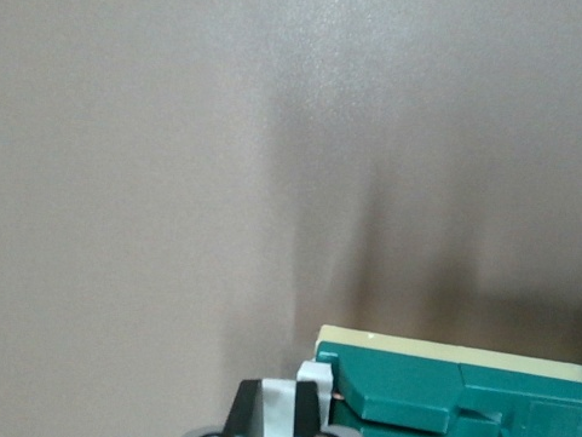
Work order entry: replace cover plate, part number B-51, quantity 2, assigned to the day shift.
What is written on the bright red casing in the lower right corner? The casing in the lower right corner is green, not red, and no writing can be made out on it.
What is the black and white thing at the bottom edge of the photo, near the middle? It looks like part of the gripper that the camera is mounted on.
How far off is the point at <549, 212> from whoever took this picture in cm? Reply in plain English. It's 16.0 centimeters away.
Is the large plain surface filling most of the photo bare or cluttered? Bare.
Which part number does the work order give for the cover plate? The work order gives part number B-51 for the cover plate.
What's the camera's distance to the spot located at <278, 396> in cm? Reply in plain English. I'd estimate 14.8 centimeters.
